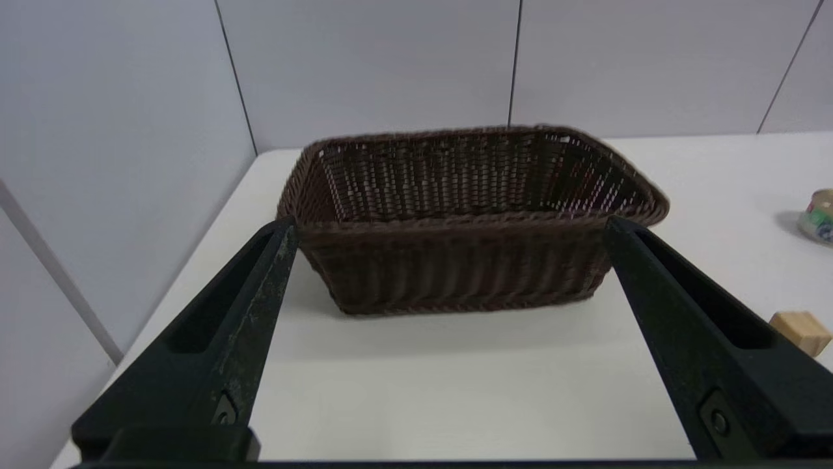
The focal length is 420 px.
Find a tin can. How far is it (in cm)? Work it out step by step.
Position in the image: (817, 219)
Opposite edges: (815, 192), (815, 239)
Span in pixels = 239 - 192 = 47 px
Physical span ≈ 4.8 cm
Distance from the camera = focal length × physical span / span in pixels = 420 × 4.8 / 47 = 42.9 cm
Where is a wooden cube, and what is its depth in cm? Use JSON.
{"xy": [796, 324], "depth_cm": 31.0}
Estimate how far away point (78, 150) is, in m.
0.313
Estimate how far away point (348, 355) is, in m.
0.337
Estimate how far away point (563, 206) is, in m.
0.447
